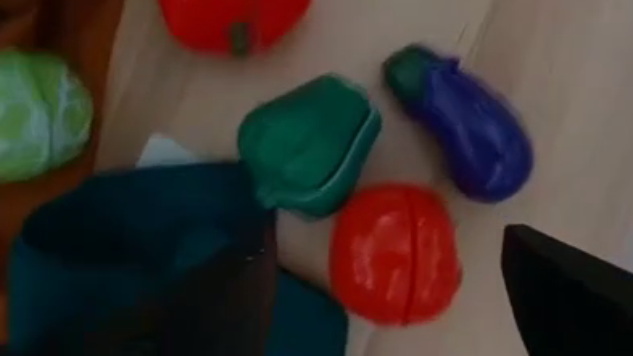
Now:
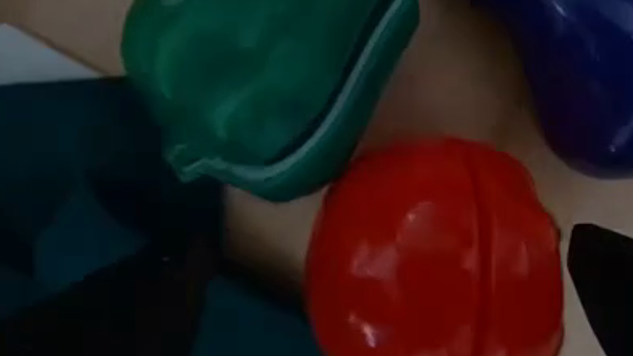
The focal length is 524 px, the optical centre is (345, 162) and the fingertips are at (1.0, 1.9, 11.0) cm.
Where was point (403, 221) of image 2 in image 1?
[376, 223]
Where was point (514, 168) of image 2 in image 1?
[432, 197]
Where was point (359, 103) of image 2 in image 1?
[356, 164]
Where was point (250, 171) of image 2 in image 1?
[299, 197]
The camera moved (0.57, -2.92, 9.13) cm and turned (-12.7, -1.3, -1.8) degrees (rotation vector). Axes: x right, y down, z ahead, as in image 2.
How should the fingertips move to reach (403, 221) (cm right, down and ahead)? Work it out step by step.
In image 1: (376, 223)
Lens distortion: small
Without the rotation = (376, 223) rotated by (12.7, 1.3, 1.8) degrees = (388, 108)
Parallax in y = 108 − 221 = -113 px
Pixels from centre = 108 − 162 = -54 px
Depth = (focal length × move down − pixels from centre × move ahead) / parallax = (524 × (-2.92) − (-54) × 9.13) / (-113) = (-1530.08 − (-493.02)) / (-113) = -1037.06 / (-113) = 9.2 cm
Right of the camera = (x − centre x) × depth / focal length = (403 − 345) × 9.2 / 524 = 1.0 cm
Down from the camera = (y − centre y) × depth / focal length = (221 − 162) × 9.2 / 524 = 1.0 cm
From the fingertips = (right, down, depth) − fingertips = (1.0, 1.0, 9.2) − (1.0, 1.9, 11.0) = (0.0, -0.9, -1.8) cm
Would closing now pinch that exact spot? maybe
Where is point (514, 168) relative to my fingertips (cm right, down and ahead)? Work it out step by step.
In image 1: (432, 197)
Lens distortion: small
Without the rotation = (432, 197) rotated by (12.7, 1.3, 1.8) degrees = (446, 83)
Parallax in y = 83 − 168 = -85 px
Pixels from centre = 83 − 162 = -79 px
Depth = (focal length × move down − pixels from centre × move ahead) / parallax = (524 × (-2.92) − (-79) × 9.13) / (-85) = (-1530.08 − (-721.27)) / (-85) = -808.81 / (-85) = 9.5 cm
Right of the camera = (x − centre x) × depth / focal length = (514 − 345) × 9.5 / 524 = 3.1 cm
Down from the camera = (y − centre y) × depth / focal length = (168 − 162) × 9.5 / 524 = 0.1 cm
From the fingertips = (right, down, depth) − fingertips = (3.1, 0.1, 9.5) − (1.0, 1.9, 11.0) = (2.1, -1.8, -1.5) cm
Would closing now pinch that exact spot? no
